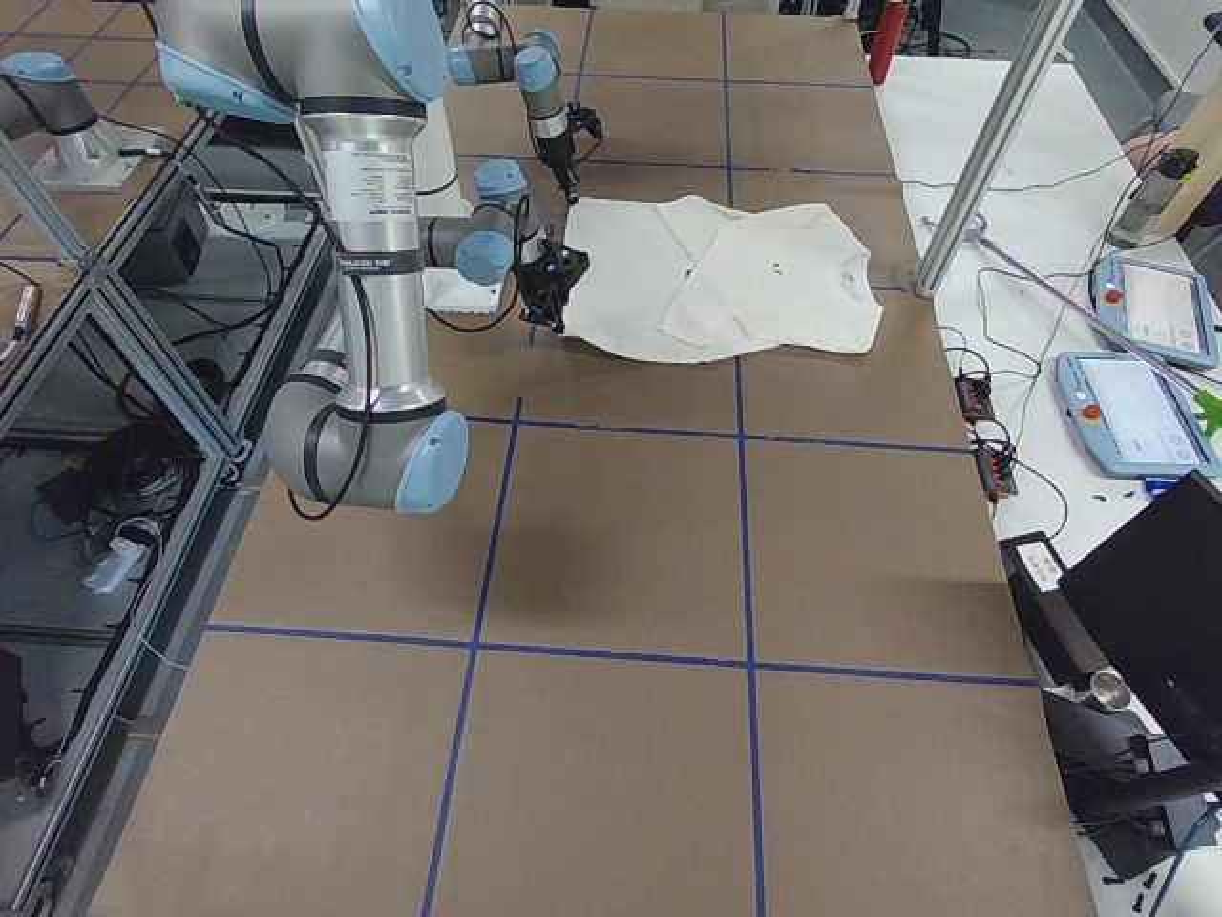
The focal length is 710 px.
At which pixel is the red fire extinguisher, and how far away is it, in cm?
(883, 56), 206.7 cm
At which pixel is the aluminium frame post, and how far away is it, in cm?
(1047, 35), 102.4 cm
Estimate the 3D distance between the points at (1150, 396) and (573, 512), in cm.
117.2
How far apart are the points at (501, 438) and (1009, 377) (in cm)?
104.8
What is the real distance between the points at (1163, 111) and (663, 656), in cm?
303.0
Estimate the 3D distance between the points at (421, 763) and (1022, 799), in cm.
78.3
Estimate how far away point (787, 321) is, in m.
1.381
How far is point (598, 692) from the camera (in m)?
0.983
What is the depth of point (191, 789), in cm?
91.2
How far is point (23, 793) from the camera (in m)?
1.564
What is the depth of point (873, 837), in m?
0.884
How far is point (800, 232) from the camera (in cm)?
155.5
